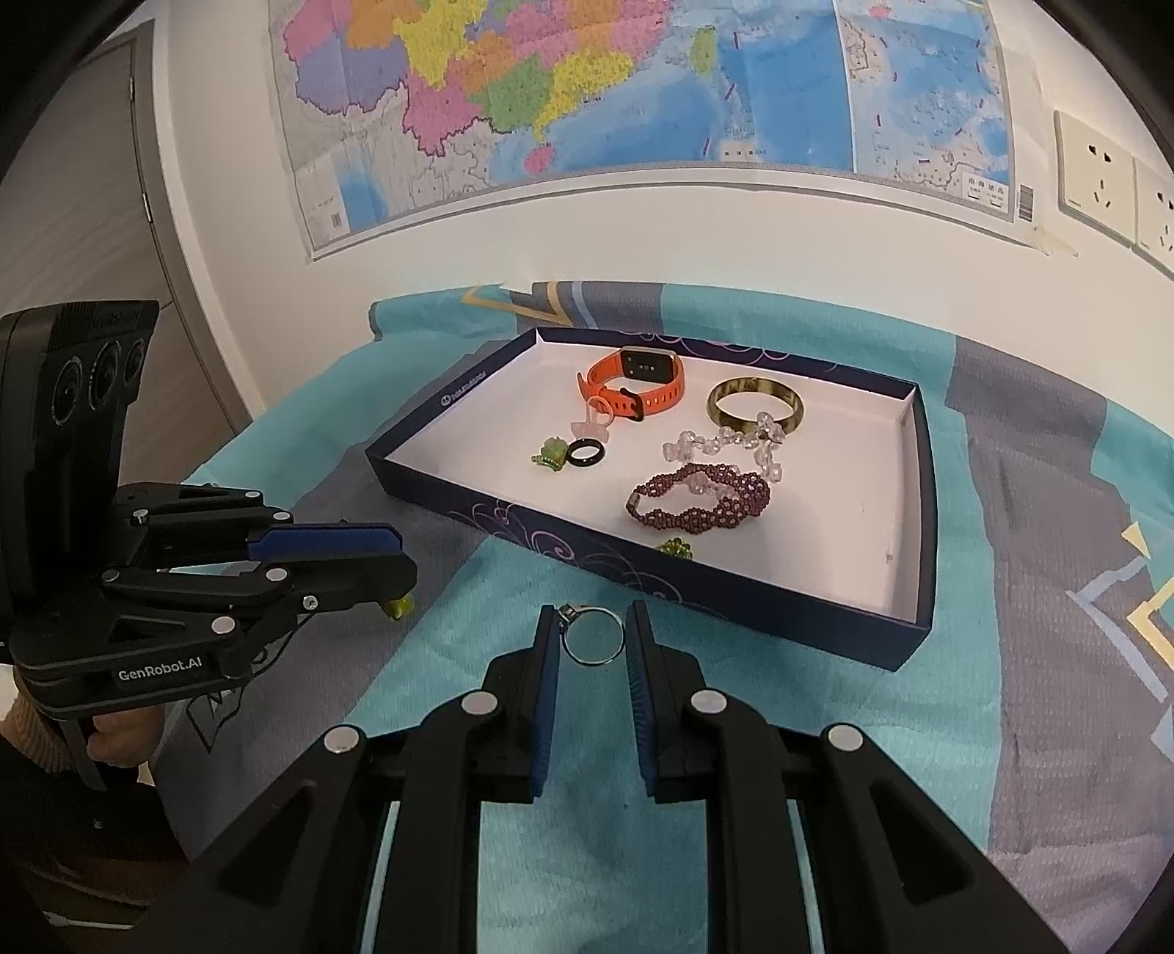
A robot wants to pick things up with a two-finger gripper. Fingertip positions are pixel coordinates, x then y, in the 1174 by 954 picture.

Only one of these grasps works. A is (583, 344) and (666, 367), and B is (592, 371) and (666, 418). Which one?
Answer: B

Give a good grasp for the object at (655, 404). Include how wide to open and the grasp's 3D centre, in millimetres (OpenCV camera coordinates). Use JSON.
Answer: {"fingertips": [[566, 396], [696, 382]], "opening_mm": 90, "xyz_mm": [28, -81, 298]}

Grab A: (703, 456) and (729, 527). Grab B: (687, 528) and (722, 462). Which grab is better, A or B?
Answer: B

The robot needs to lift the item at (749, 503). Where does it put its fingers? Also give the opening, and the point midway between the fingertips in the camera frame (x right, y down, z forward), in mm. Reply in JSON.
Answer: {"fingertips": [[676, 514], [751, 465]], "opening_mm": 54, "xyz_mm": [63, -10, 219]}

